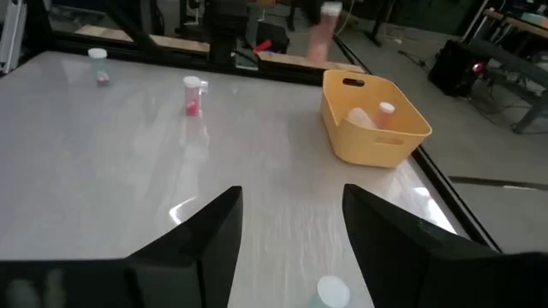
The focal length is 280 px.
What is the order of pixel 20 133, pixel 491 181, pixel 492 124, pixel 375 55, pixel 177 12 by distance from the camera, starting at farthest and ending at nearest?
pixel 375 55 → pixel 492 124 → pixel 177 12 → pixel 491 181 → pixel 20 133

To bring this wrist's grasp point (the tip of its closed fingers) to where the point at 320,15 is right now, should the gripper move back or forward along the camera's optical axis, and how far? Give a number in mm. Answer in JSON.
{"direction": "forward", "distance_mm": 171}

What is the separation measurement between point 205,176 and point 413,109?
357mm

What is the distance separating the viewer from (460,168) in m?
1.950

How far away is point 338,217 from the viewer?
1.173 feet

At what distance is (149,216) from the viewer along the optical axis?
0.310 meters

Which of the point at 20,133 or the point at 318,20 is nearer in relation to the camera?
the point at 318,20

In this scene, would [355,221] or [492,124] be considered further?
[492,124]

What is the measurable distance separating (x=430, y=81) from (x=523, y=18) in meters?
0.966

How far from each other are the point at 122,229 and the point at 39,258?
0.228 ft

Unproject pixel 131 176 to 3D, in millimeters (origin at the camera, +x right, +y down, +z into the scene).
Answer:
(-178, 31, 351)

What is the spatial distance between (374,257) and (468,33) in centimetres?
437.0

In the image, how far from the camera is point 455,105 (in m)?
2.817

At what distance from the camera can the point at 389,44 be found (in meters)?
4.079

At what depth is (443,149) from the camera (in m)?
2.121

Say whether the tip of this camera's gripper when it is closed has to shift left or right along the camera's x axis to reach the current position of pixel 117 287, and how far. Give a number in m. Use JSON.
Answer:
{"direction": "left", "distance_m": 0.031}

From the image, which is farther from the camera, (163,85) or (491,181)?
(491,181)

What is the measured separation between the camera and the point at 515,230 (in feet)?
5.089

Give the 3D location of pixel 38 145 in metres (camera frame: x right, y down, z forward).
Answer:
(-0.310, -0.010, 0.364)

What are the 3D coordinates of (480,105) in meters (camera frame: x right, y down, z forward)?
(2.213, -0.498, 2.928)

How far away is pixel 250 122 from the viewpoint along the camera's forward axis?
49.3 cm

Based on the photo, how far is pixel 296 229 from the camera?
0.332 metres

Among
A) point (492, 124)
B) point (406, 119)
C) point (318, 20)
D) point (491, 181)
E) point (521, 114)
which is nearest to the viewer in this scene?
point (318, 20)

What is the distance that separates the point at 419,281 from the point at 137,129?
440 millimetres

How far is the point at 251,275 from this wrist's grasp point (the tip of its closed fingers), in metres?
0.202

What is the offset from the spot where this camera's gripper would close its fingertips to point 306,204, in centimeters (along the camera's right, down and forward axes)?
(3.5, 4.9, 25.8)

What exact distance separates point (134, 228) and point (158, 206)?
36mm
